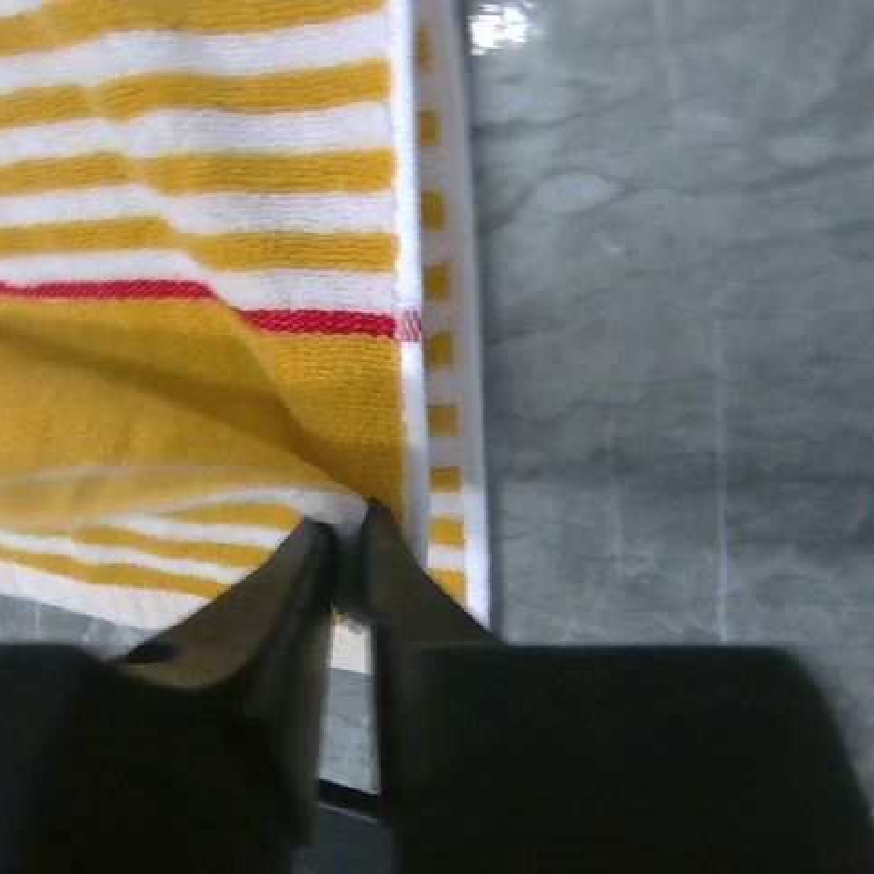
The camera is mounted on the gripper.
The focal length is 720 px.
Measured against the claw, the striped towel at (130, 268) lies left.
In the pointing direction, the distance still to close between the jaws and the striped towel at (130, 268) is 2.6 in.
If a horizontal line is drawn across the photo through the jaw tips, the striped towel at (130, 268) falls above it.
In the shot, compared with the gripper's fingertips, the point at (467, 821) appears lower.
